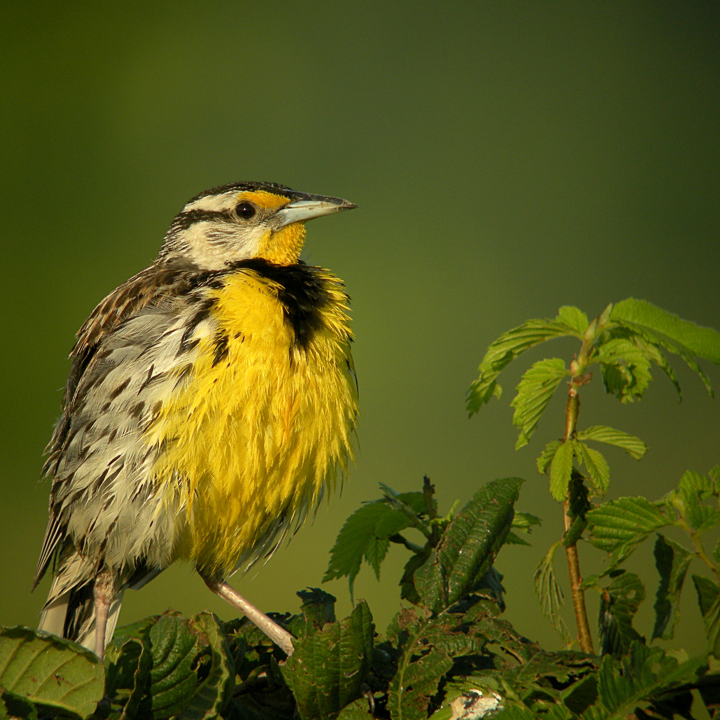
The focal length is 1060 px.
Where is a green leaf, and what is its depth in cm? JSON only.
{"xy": [468, 544], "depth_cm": 28.7}
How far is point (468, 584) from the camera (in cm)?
28.7
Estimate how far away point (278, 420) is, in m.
0.386
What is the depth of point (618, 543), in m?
0.259
